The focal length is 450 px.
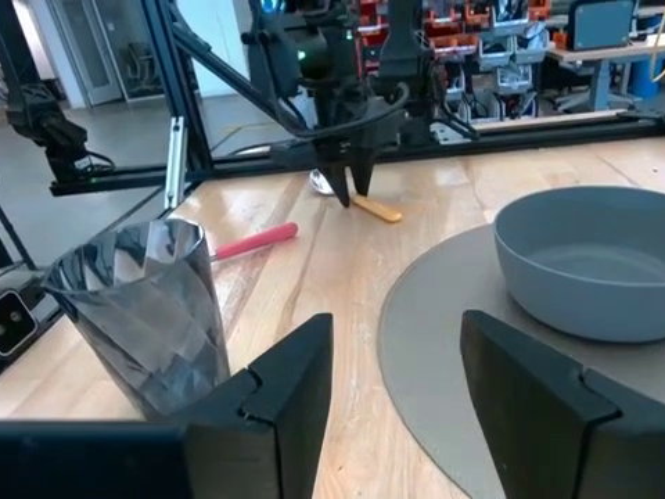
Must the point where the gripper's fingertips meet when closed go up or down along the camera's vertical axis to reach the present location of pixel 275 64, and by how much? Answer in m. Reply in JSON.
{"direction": "up", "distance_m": 0.195}

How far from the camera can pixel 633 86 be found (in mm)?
3134

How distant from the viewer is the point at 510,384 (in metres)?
0.08

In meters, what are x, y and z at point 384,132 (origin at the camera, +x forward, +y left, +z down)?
(0.491, -0.058, -0.128)

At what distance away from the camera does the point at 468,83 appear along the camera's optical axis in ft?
6.97

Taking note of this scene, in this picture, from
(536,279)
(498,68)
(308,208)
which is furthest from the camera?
(498,68)

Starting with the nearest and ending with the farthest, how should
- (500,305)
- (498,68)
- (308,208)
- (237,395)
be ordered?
(237,395), (500,305), (308,208), (498,68)

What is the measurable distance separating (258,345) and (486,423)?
28.6cm

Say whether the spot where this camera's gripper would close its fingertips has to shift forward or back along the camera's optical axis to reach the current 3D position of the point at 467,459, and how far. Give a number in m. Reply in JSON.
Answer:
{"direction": "forward", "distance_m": 0.132}

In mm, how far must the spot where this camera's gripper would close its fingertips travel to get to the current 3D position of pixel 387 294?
285

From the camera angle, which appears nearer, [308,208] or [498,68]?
[308,208]

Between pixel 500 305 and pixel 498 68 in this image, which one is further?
pixel 498 68

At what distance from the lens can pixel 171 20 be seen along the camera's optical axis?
0.66m

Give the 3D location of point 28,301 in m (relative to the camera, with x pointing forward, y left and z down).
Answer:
(0.412, 0.273, 0.047)

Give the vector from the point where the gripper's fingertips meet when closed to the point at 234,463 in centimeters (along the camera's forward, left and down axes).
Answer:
(-6.4, 2.5, 0.2)

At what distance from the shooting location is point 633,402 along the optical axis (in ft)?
0.20

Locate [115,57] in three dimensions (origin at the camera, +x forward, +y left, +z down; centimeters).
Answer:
(501.3, 237.8, -211.0)

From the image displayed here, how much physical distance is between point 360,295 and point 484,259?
123 millimetres

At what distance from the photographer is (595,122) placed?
0.69 metres

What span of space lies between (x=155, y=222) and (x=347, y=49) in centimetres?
28.5

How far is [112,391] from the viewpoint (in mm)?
333

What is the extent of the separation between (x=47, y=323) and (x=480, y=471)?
0.40 metres

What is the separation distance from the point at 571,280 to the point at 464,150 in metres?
0.46

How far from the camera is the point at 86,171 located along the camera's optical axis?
0.81 meters

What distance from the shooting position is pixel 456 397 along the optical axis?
27.9cm

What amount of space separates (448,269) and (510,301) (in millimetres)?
72

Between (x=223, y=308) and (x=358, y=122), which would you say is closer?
(x=223, y=308)
